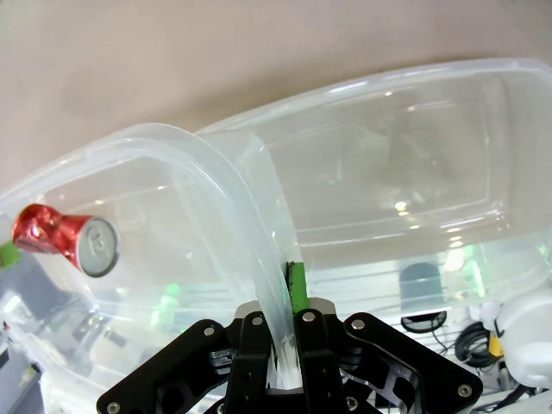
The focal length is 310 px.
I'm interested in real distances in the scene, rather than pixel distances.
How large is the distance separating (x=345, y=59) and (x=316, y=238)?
0.674 ft

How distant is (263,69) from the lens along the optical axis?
0.282 m

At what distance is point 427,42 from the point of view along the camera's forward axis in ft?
0.752

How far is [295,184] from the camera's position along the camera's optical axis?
34.0cm

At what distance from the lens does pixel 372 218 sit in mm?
338

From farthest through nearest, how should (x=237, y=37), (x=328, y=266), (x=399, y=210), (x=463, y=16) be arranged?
(x=328, y=266) > (x=399, y=210) > (x=237, y=37) > (x=463, y=16)

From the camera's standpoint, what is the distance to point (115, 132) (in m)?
0.362

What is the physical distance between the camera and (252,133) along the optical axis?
31.8cm

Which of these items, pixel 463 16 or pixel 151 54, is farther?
pixel 151 54

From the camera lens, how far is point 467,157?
27.3 centimetres

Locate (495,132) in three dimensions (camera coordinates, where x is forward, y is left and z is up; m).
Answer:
(0.251, -0.219, 0.082)

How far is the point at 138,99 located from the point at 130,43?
70mm

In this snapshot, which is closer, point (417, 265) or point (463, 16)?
point (463, 16)

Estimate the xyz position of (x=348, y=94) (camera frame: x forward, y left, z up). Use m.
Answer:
(0.276, -0.068, 0.113)

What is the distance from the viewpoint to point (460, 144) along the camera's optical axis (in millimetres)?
269

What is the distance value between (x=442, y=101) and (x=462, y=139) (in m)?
0.044

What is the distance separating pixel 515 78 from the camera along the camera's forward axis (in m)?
0.216

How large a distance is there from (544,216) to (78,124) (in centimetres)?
62.3

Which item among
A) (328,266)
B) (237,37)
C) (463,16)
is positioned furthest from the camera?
(328,266)

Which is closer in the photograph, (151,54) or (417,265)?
(151,54)

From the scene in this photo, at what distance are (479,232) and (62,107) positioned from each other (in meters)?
0.579

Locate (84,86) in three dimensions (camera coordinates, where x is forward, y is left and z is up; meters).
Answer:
(0.337, 0.256, 0.170)

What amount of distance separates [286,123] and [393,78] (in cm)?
11.5
